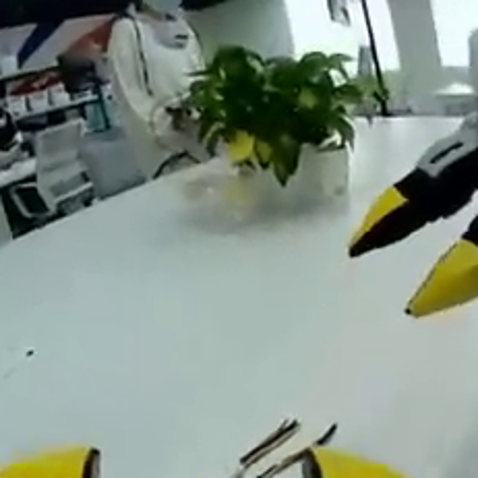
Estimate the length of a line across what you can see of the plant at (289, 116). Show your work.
Physical size ~ 31.0 cm
Endpoints: (190, 109), (351, 121)
Size in the image = sqrt((351 - 190)**2 + (121 - 109)**2) = 161 px
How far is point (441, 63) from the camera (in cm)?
424.9
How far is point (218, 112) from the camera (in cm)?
77.1
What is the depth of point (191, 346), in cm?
47.0
